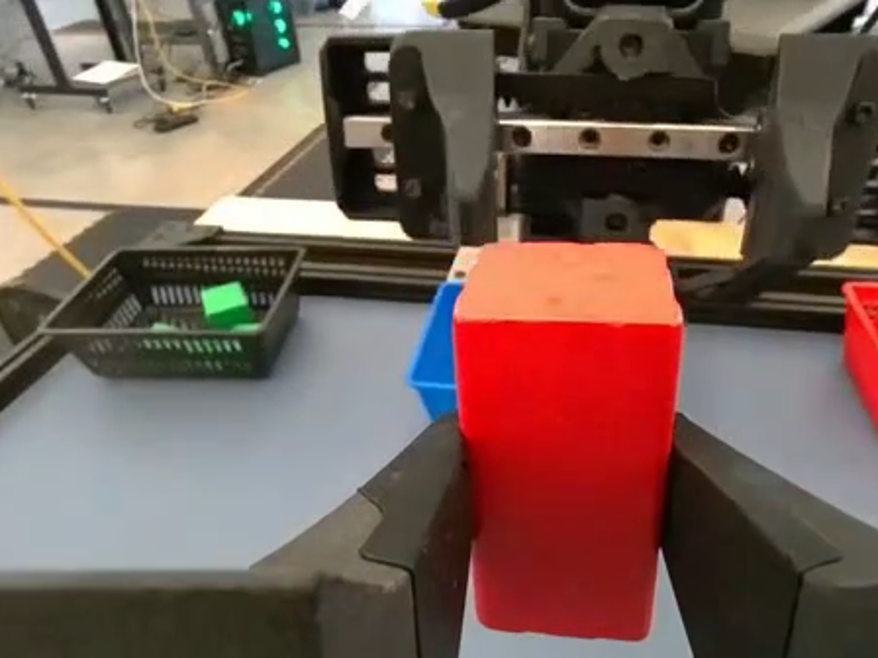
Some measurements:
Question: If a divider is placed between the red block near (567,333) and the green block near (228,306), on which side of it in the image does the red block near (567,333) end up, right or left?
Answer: right

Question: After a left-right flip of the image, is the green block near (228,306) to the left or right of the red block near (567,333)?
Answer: right

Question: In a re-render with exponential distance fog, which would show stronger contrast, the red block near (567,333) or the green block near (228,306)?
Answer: the red block

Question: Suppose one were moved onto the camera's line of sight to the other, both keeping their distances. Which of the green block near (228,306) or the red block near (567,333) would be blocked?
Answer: the green block

